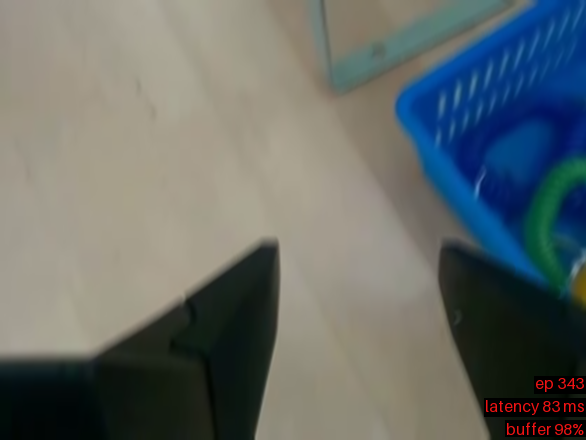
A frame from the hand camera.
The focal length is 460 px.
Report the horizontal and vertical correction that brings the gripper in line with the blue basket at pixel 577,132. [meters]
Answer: Right 0.090m, up 0.013m.
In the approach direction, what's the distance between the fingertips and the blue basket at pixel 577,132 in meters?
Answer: 0.078m.
